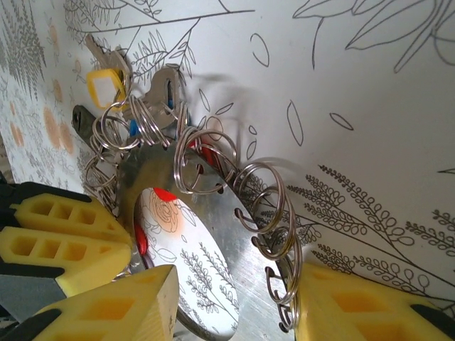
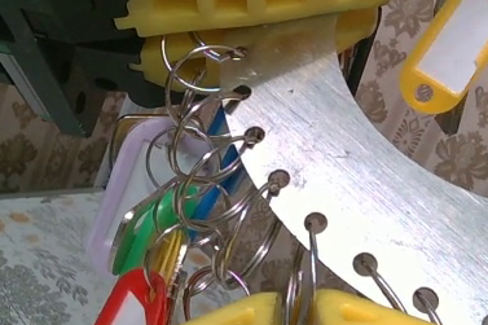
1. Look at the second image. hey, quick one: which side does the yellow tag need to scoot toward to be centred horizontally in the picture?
left
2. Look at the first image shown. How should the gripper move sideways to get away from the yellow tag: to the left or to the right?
right
